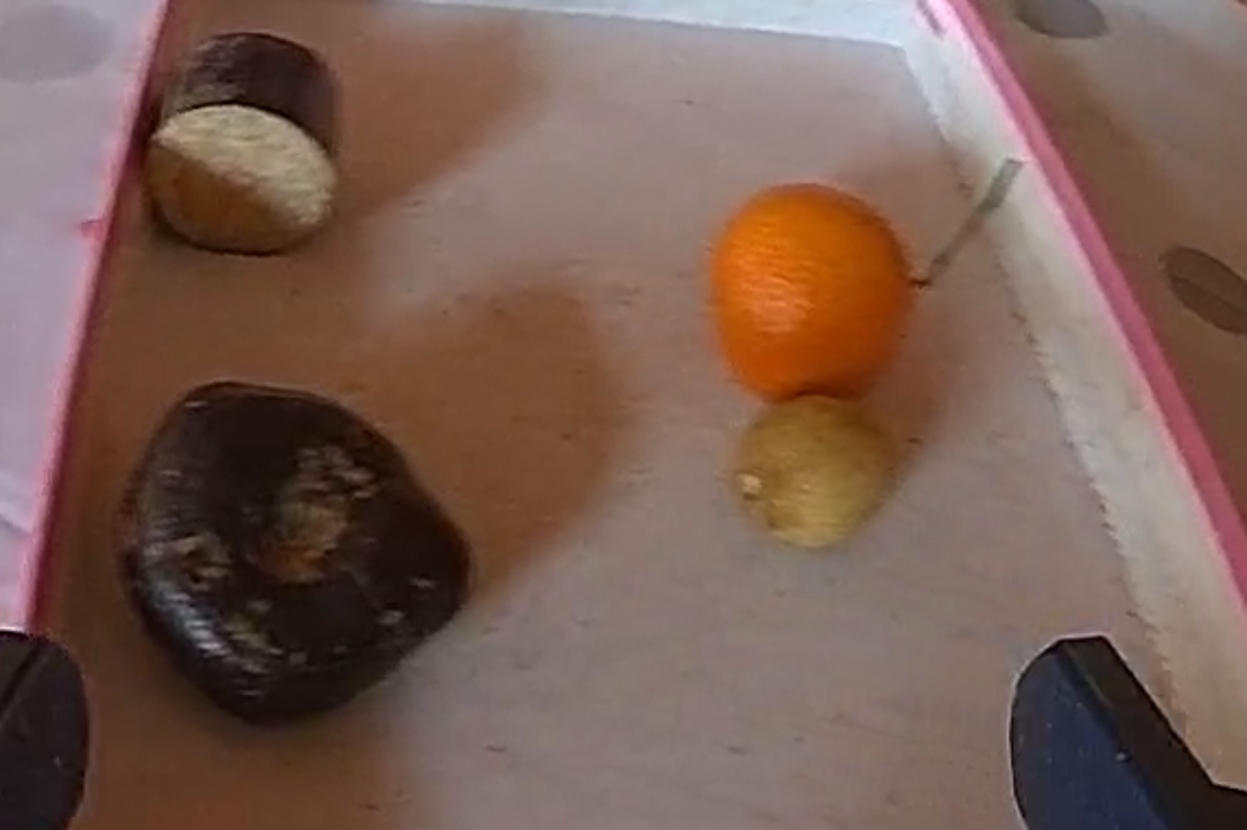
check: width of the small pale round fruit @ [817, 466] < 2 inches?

yes

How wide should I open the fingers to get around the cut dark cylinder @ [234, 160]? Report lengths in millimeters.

About 34 millimeters.

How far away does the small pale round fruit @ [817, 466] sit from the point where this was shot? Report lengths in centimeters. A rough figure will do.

Roughly 21 centimeters.

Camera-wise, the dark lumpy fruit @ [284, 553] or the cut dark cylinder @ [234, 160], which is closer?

That's the dark lumpy fruit.

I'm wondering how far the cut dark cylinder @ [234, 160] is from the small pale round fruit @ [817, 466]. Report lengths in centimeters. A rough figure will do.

It's about 11 centimeters.

